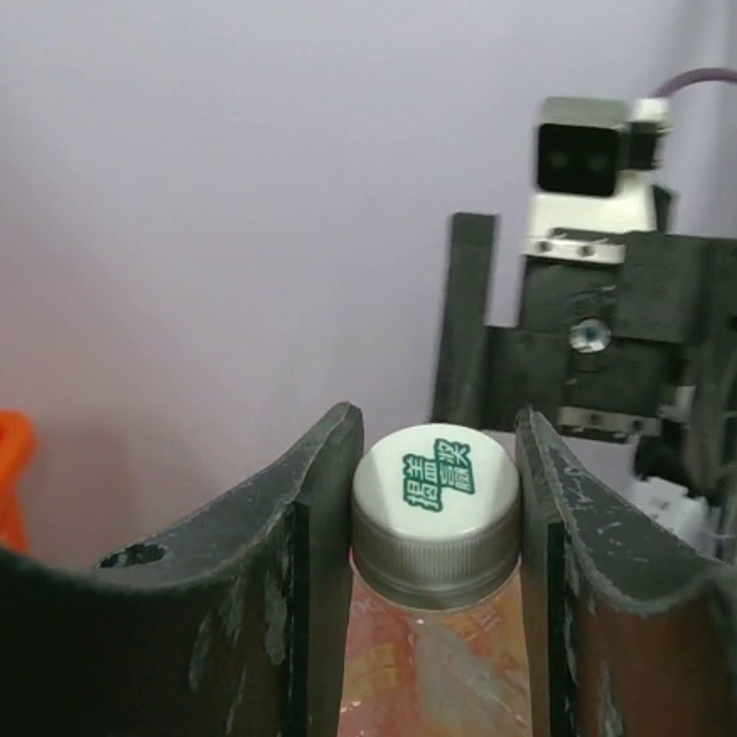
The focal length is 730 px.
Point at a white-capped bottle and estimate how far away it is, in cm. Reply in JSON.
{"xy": [429, 521], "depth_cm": 11.9}
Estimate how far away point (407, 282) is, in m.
0.754
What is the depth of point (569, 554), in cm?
8.2
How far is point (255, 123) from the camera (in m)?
0.674
